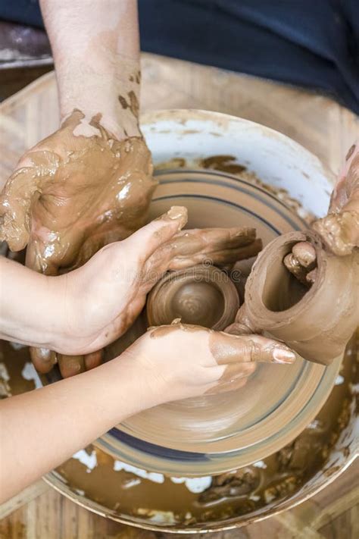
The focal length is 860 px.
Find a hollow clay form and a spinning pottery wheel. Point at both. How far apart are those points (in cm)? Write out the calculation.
Hollow clay form: pixel (194, 298), depth ≈ 85.6 cm
Spinning pottery wheel: pixel (263, 391), depth ≈ 85.5 cm
Gap in the image plane ≈ 11.6 cm
Depth gap = 85.6 - 85.5 = 0.1 cm
Total distance = sqrt(gap in the image plane^2 + depth gap^2) = sqrt(11.6^2 + 0.1^2) = 11.6 cm
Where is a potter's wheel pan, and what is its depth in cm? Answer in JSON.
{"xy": [238, 205], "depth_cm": 93.0}
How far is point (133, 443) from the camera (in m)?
0.856
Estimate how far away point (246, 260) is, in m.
0.886
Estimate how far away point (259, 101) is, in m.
1.015
